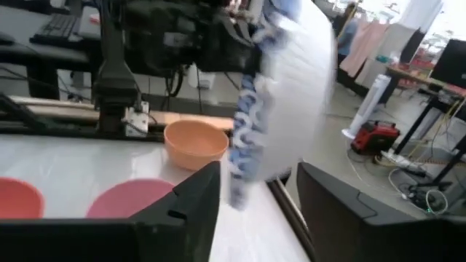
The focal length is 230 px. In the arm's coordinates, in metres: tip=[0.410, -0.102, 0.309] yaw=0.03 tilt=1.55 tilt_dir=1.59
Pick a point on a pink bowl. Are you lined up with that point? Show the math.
Pink bowl: at (129, 196)
Going straight down, the gripper lands: below the image
Gap right in the image ≈ -0.136 m
Gap up in the image ≈ 0.227 m
Image right, in the arm's axes = (cos(yaw), sin(yaw)) = (cos(0.03), sin(0.03)) = (1.000, 0.030)
Image up, in the arm's axes = (-sin(yaw), cos(yaw)) = (-0.030, 1.000)
Move = gap right · image right + gap up · image up = -0.136 · (1.000, 0.030) + 0.227 · (-0.030, 1.000) = (-0.143, 0.223) m
Goal = tip + move = (0.410, -0.102) + (-0.143, 0.223) = (0.267, 0.121) m
Distance to move = √((-0.143)² + 0.223²) = 0.265 m
Lined up (within 0.02 m)? 0.265 ≥ 0.02, so no
